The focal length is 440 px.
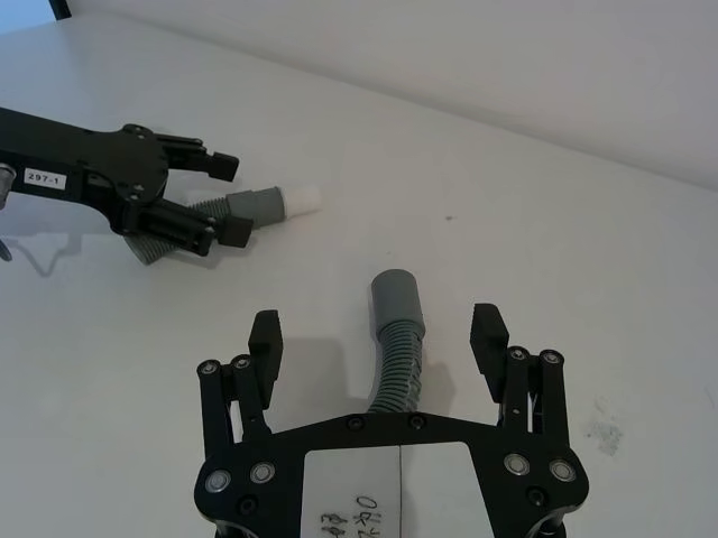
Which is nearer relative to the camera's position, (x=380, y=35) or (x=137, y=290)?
(x=137, y=290)

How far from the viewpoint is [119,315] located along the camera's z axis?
25.8 centimetres

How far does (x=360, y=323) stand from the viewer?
264 millimetres

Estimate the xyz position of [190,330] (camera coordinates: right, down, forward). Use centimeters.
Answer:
(-9.9, 3.6, 25.4)

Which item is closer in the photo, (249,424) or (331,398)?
(249,424)

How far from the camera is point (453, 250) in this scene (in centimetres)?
30.3

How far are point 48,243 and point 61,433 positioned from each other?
137 mm

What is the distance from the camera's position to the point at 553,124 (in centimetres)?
40.7

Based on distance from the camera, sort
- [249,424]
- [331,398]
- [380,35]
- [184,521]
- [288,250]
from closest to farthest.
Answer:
[249,424]
[184,521]
[331,398]
[288,250]
[380,35]

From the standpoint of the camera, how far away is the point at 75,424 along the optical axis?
21.7cm

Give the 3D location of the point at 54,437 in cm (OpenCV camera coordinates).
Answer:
(-14.9, 8.3, 21.3)

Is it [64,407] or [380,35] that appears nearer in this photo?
[64,407]

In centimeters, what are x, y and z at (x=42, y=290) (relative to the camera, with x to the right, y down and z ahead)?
(-19.4, 1.4, 26.6)

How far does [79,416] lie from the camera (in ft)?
0.72

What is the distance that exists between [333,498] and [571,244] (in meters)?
0.28

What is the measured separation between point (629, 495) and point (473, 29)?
14.36 inches

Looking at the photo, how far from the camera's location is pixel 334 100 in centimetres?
42.2

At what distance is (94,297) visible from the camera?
265 millimetres

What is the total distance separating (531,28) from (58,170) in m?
0.36

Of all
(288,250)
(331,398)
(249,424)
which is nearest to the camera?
(249,424)

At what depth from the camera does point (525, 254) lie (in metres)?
0.30

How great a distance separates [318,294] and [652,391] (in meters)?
0.20
